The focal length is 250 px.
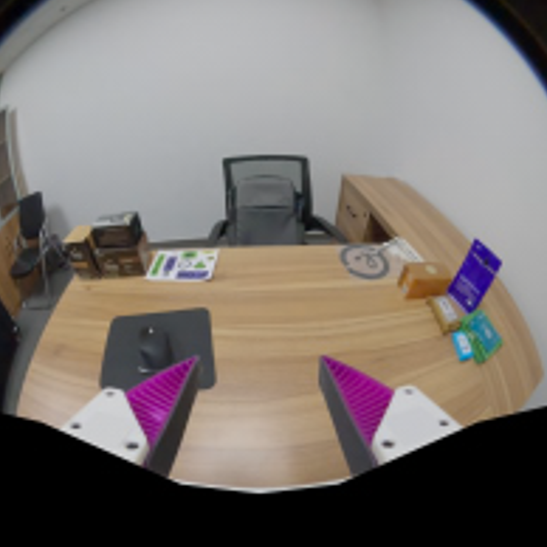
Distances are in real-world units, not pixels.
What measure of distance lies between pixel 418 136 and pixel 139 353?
1.725m

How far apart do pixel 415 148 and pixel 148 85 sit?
181.8 cm

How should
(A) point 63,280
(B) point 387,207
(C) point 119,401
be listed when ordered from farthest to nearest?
(A) point 63,280, (B) point 387,207, (C) point 119,401

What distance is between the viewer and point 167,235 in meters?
1.925

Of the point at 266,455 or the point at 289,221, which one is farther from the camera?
the point at 289,221

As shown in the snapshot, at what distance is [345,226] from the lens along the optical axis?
1426mm

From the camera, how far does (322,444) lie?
0.341m

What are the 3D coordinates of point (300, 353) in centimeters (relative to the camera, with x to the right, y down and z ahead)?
(5.6, 16.4, 48.6)

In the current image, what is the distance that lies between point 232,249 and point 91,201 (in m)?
1.738

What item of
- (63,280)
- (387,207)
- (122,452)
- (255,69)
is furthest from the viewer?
(63,280)

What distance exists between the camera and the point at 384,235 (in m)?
1.178

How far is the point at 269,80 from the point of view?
4.055 ft

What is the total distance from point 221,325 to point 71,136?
2.024 m

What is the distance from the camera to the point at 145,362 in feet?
1.404

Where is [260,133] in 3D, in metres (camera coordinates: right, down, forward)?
(-0.075, -0.948, 1.489)

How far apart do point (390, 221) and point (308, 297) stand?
1.961ft

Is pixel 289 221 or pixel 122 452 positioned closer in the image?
pixel 122 452

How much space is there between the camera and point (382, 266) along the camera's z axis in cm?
70.9

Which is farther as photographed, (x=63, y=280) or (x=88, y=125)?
(x=63, y=280)

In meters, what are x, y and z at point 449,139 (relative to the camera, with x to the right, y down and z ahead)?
(0.949, -0.696, 0.887)

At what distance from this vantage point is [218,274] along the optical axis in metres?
0.664

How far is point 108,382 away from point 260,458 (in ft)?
1.105

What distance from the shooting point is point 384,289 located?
25.08 inches
